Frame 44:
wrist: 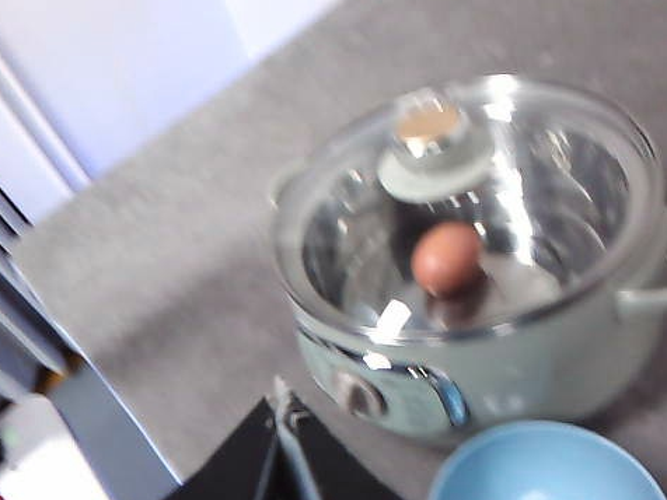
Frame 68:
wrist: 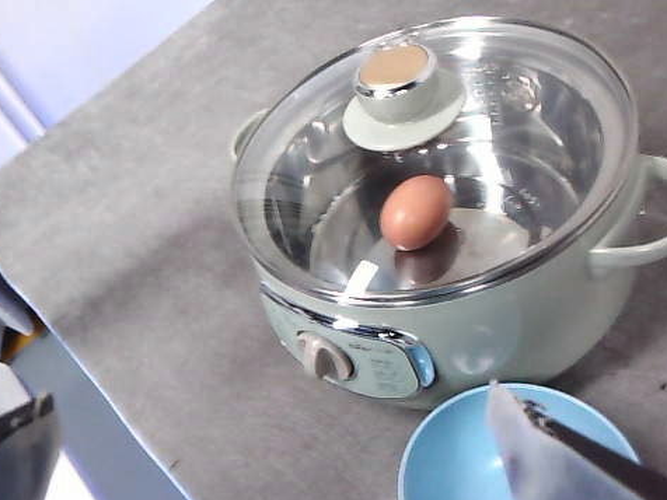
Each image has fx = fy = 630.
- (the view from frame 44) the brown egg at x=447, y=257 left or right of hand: right
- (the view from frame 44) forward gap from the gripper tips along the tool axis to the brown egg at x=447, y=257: 12 inches
